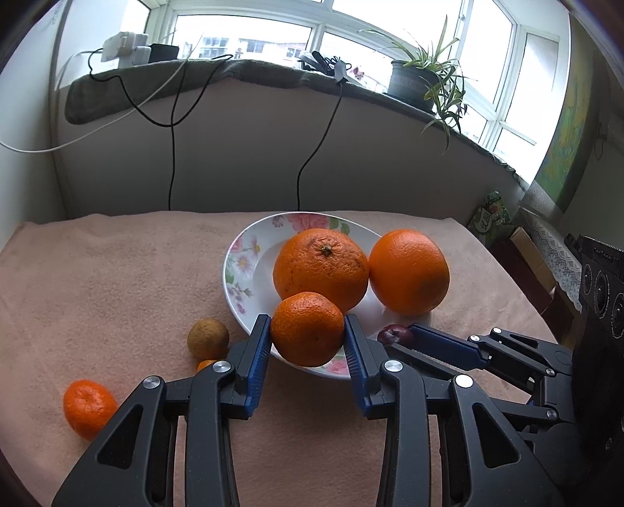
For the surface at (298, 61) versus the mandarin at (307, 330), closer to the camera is the mandarin at (307, 330).
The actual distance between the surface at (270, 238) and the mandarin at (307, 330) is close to fourteen centimetres.
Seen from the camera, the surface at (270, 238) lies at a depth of twenty-two centimetres.
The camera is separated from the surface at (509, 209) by seventy-nine centimetres.
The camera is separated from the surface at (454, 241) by thirty-seven centimetres.
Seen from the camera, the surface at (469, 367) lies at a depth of eleven centimetres.
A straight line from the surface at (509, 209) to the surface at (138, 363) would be one hundred twenty-seven centimetres long.
